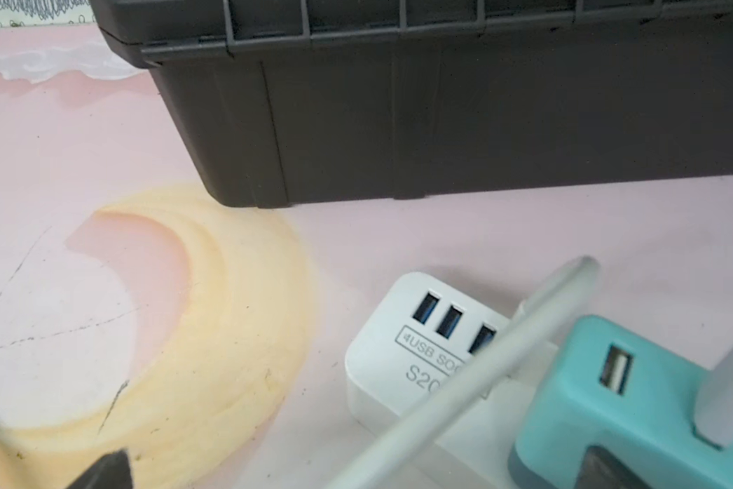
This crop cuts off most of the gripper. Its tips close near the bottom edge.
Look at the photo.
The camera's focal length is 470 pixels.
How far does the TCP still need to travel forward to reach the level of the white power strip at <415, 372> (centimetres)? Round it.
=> Approx. 5 centimetres
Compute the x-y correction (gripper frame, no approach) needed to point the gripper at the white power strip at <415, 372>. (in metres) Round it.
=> Right by 0.02 metres, down by 0.03 metres
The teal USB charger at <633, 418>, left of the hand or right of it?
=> Right
